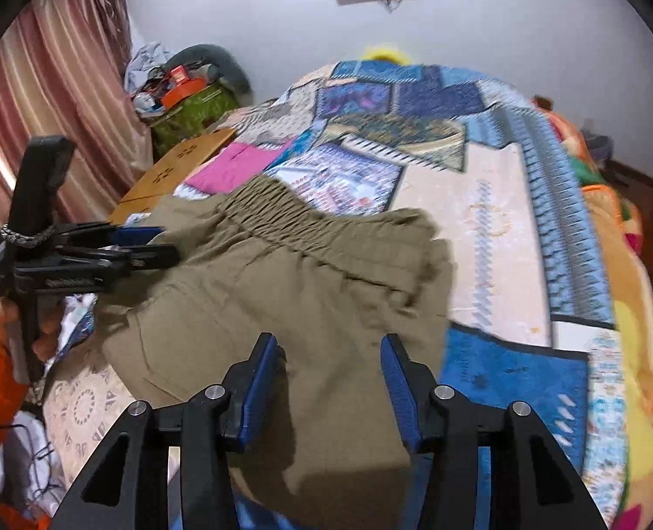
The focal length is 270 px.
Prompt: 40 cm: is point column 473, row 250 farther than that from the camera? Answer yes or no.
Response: no

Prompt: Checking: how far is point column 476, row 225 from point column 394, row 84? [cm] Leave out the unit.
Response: 52

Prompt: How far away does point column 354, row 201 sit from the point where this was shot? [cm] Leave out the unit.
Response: 27

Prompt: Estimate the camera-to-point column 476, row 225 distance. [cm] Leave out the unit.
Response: 25

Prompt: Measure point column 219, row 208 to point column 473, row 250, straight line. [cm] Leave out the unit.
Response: 23

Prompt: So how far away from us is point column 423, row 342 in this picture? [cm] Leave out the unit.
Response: 14

